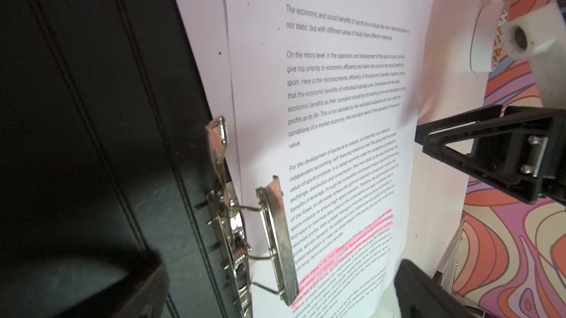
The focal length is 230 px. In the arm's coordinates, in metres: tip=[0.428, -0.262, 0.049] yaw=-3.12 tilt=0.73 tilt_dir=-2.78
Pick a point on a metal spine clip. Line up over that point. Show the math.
Metal spine clip: pixel (224, 207)
Where the gripper would land: (239, 245)
Error right in the image ≈ -0.008 m
Error up in the image ≈ 0.021 m
Image right, in the arm's axes = (cos(yaw), sin(yaw)) = (cos(-3.12), sin(-3.12)) = (-1.000, -0.022)
Image up, in the arm's axes = (-sin(yaw), cos(yaw)) = (0.022, -1.000)
Move = error right × image right + error up × image up = -0.008 × (-1.000, -0.022) + 0.021 × (0.022, -1.000) = (0.008, -0.021) m
New position = tip + move = (0.428, -0.262) + (0.008, -0.021) = (0.436, -0.283) m
Distance to move = √(0.008² + (-0.021)²) = 0.022 m
Lined up before the move (within 0.02 m)? 0.022 ≥ 0.02, so no
